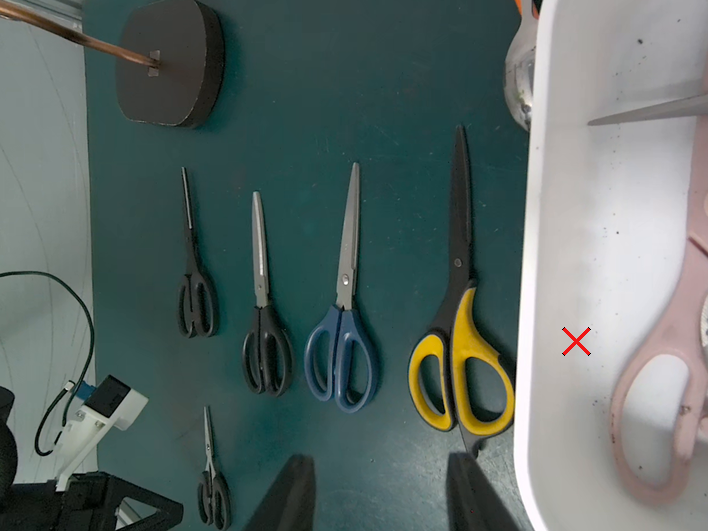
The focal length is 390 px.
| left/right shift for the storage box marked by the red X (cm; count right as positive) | +9.5 |
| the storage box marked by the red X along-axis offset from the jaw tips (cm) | 8.8 |
